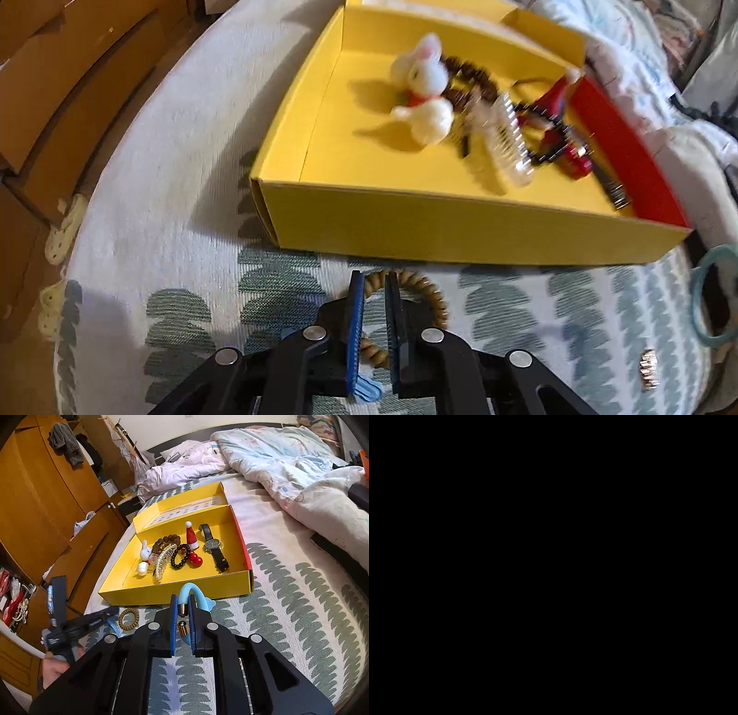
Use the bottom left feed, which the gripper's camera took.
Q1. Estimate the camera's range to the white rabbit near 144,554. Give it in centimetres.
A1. 35.7 centimetres

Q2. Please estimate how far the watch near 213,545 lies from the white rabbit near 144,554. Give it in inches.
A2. 6.7 inches

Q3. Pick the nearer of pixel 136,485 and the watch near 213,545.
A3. the watch near 213,545

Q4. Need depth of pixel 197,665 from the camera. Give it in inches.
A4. 6.8 inches

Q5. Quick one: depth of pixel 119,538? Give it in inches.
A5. 63.5 inches

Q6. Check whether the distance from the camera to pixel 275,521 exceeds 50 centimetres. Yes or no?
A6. no

